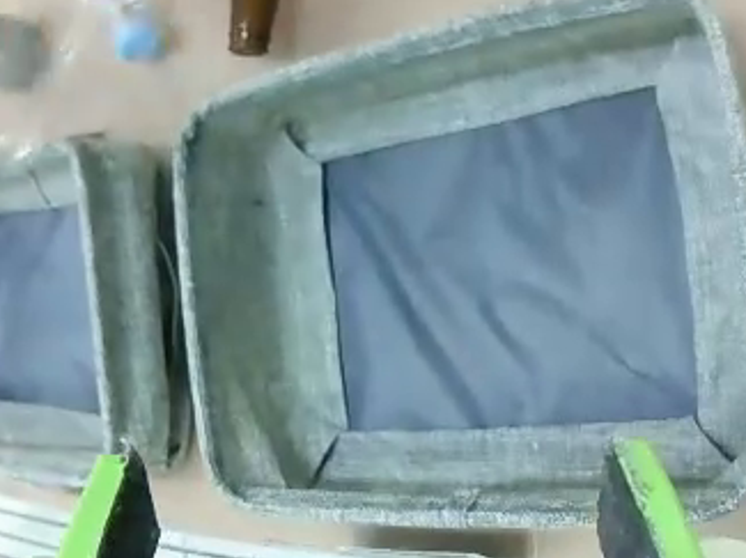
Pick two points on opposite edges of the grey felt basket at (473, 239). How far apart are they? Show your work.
Actual span ≈ 22.1 cm
Opposite edges: (456, 23), (492, 527)
Apparent span = √((492 - 456)² + (527 - 23)²) = 505 px
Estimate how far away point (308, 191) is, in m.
0.489
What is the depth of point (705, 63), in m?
0.360
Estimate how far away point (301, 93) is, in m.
0.427
